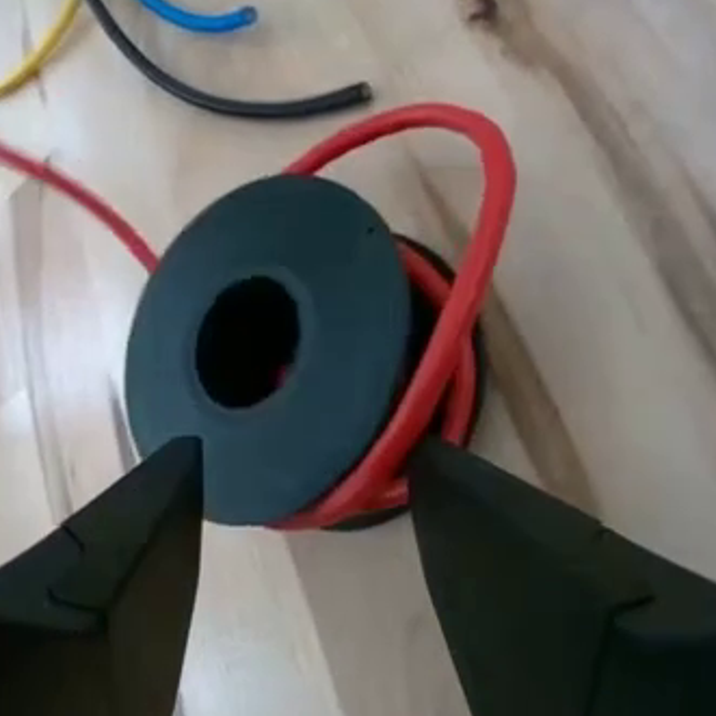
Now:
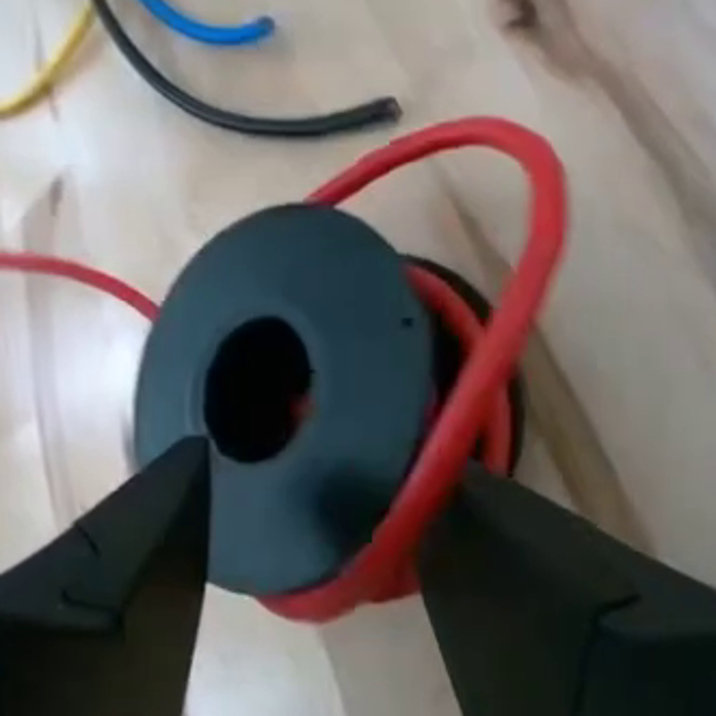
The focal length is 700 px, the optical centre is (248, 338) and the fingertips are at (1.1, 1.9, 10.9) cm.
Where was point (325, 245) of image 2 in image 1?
[309, 210]
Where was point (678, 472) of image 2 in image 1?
[616, 418]
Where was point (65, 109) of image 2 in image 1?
[53, 92]
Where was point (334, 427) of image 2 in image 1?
[314, 371]
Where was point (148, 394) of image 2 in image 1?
[139, 354]
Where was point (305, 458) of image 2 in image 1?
[289, 407]
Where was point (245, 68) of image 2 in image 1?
[229, 54]
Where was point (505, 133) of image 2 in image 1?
[459, 116]
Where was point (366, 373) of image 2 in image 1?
[343, 322]
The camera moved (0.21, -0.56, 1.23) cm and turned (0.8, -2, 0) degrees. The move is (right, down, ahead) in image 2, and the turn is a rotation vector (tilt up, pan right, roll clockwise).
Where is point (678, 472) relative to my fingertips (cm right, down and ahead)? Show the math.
In image 1: (616, 418)
Lens distortion: small
Corrected for the turn = (616, 418) rotated by (-0.8, 2, 0) degrees = (648, 430)
Parallax in y = 430 - 472 = -42 px
Pixels from centre = 430 - 338 = 92 px
Depth = (focal length * move down - pixels from centre * move ahead) / parallax = (700 * (-0.56) - 92 * 1.23) / (-42) = (-392 - 113.16) / (-42) = -505.16 / (-42) = 12.0 cm
Right of the camera = (x - centre x) * depth / focal length = (678 - 248) * 12.0 / 700 = 7.4 cm
Down from the camera = (y - centre y) * depth / focal length = (472 - 338) * 12.0 / 700 = 2.3 cm
Offset = (right, down, depth) - fingertips = (7.4, 2.3, 12.0) - (1.1, 1.9, 10.9) = (6.3, 0.4, 1.1) cm
Would closing now pinch that exact spot? no
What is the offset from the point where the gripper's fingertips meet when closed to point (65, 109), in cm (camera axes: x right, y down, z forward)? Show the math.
In image 1: (53, 92)
Lens distortion: small
Corrected for the turn = (53, 92) rotated by (-0.8, 2, 0) degrees = (80, 105)
Parallax in x = 80 - 65 = 15 px
Pixels from centre = 80 - 248 = -168 px
Depth = (focal length * move right - pixels from centre * move ahead) / parallax = (700 * 0.21 - (-168) * 1.23) / 15 = (147 - (-206.64)) / 15 = 353.64 / 15 = 23.6 cm
Right of the camera = (x - centre x) * depth / focal length = (65 - 248) * 23.6 / 700 = -6.2 cm
Down from the camera = (y - centre y) * depth / focal length = (109 - 338) * 23.6 / 700 = -7.7 cm
Offset = (right, down, depth) - fingertips = (-6.2, -7.7, 23.6) - (1.1, 1.9, 10.9) = (-7.3, -9.6, 12.7) cm
Would closing now pinch that exact spot? no
